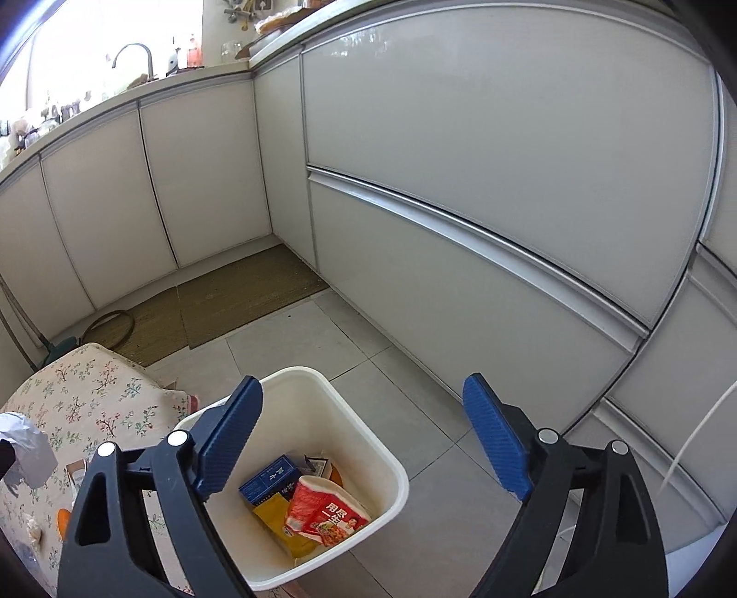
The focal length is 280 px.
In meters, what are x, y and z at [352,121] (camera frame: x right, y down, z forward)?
(-0.020, -0.330, 0.436)

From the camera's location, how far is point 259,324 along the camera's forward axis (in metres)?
0.796

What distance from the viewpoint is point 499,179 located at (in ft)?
0.917

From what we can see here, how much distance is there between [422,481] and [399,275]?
399 millimetres

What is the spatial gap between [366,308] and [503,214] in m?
0.431

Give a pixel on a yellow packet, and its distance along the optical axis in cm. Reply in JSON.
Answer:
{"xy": [278, 526], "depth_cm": 33.2}

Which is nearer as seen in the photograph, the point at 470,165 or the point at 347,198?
the point at 470,165

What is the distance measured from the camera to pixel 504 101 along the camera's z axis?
22.3 cm

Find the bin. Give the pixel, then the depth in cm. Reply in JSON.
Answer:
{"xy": [369, 437], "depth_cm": 27.7}

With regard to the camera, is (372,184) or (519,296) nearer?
(519,296)

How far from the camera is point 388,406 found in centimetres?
59.4

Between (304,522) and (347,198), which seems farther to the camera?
(347,198)

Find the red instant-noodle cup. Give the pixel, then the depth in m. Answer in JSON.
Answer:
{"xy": [330, 511], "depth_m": 0.340}

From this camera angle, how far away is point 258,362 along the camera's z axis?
27.11 inches

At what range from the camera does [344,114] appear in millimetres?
443

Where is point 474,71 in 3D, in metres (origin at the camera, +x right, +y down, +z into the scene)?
(0.129, -0.270, 0.227)

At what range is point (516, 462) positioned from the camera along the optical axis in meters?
0.063

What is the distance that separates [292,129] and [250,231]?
503 millimetres

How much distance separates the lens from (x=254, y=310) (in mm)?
847

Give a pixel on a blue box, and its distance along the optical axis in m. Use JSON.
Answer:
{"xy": [270, 479], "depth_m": 0.387}

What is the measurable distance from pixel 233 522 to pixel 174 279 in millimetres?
944
